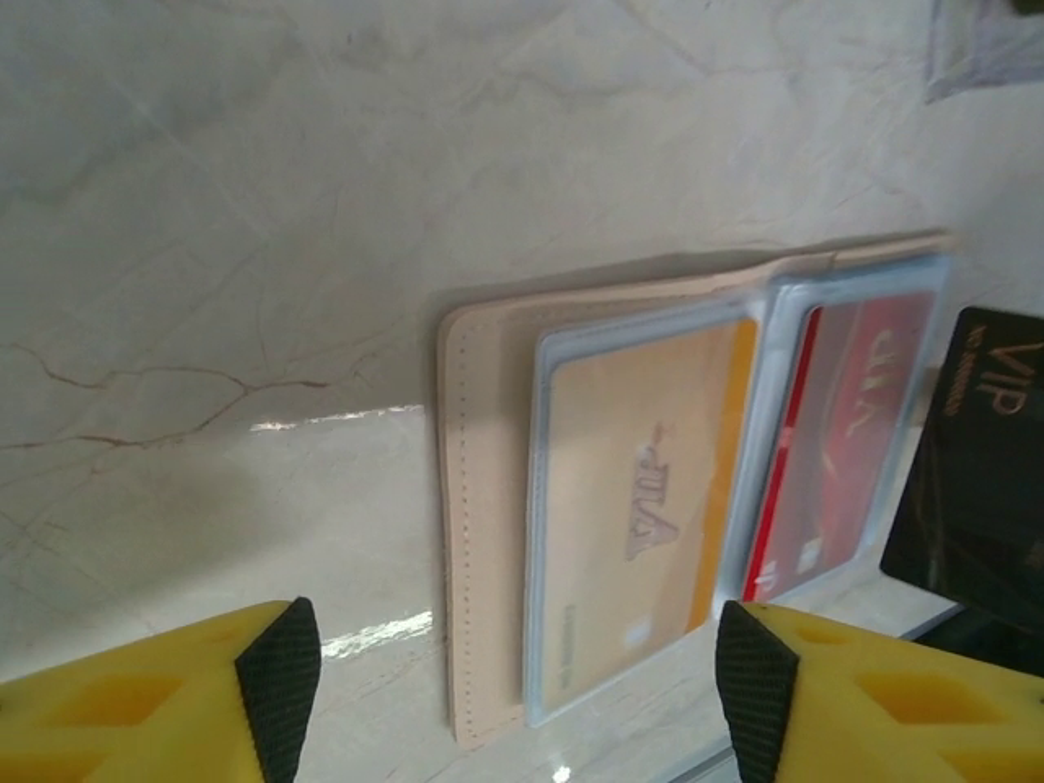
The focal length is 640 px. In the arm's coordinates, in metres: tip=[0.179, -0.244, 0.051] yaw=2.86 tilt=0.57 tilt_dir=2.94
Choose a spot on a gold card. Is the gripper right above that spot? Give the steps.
Gold card: at (640, 444)
Where the gripper would land: (415, 519)
Offset right in the picture ~ 0.045 m
Offset up in the picture ~ 0.008 m
Picture right, in the arm's axes = (cos(yaw), sin(yaw)) = (cos(2.86), sin(2.86)) = (-0.961, 0.278)
Picture up, in the arm's axes = (-sin(yaw), cos(yaw)) = (-0.278, -0.961)
Move = offset right * picture right + offset up * picture up = 0.045 * (-0.961, 0.278) + 0.008 * (-0.278, -0.961) = (-0.045, 0.005) m
Goal = tip + move = (0.179, -0.244) + (-0.045, 0.005) = (0.134, -0.239) m
Distance to move = sqrt((-0.045)**2 + 0.005**2) = 0.045 m
Lined up (within 0.02 m)? 0.045 >= 0.02, so no
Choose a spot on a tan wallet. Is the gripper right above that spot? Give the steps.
Tan wallet: at (486, 341)
Where the gripper would land: (415, 519)
Offset right in the picture ~ 0.016 m
Offset up in the picture ~ 0.033 m
Picture right, in the arm's axes = (cos(yaw), sin(yaw)) = (cos(2.86), sin(2.86)) = (-0.961, 0.278)
Picture up, in the arm's axes = (-sin(yaw), cos(yaw)) = (-0.278, -0.961)
Move = offset right * picture right + offset up * picture up = 0.016 * (-0.961, 0.278) + 0.033 * (-0.278, -0.961) = (-0.025, -0.027) m
Goal = tip + move = (0.179, -0.244) + (-0.025, -0.027) = (0.154, -0.271) m
Distance to move = sqrt((-0.025)**2 + (-0.027)**2) = 0.037 m
Lined up (within 0.02 m)? 0.037 >= 0.02, so no
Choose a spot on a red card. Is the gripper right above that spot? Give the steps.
Red card: at (860, 346)
Where the gripper would land: (415, 519)
Offset right in the picture ~ 0.113 m
Offset up in the picture ~ 0.017 m
Picture right, in the arm's axes = (cos(yaw), sin(yaw)) = (cos(2.86), sin(2.86)) = (-0.961, 0.278)
Picture up, in the arm's axes = (-sin(yaw), cos(yaw)) = (-0.278, -0.961)
Move = offset right * picture right + offset up * picture up = 0.113 * (-0.961, 0.278) + 0.017 * (-0.278, -0.961) = (-0.113, 0.015) m
Goal = tip + move = (0.179, -0.244) + (-0.113, 0.015) = (0.066, -0.229) m
Distance to move = sqrt((-0.113)**2 + 0.015**2) = 0.114 m
Lined up (within 0.02 m)? 0.114 >= 0.02, so no
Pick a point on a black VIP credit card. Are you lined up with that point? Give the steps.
Black VIP credit card: at (966, 542)
Where the gripper would land: (415, 519)
Offset right in the picture ~ 0.145 m
Offset up in the picture ~ -0.039 m
Picture right, in the arm's axes = (cos(yaw), sin(yaw)) = (cos(2.86), sin(2.86)) = (-0.961, 0.278)
Picture up, in the arm's axes = (-sin(yaw), cos(yaw)) = (-0.278, -0.961)
Move = offset right * picture right + offset up * picture up = 0.145 * (-0.961, 0.278) + (-0.039) * (-0.278, -0.961) = (-0.129, 0.078) m
Goal = tip + move = (0.179, -0.244) + (-0.129, 0.078) = (0.050, -0.166) m
Distance to move = sqrt((-0.129)**2 + 0.078**2) = 0.151 m
Lined up (within 0.02 m)? 0.151 >= 0.02, so no
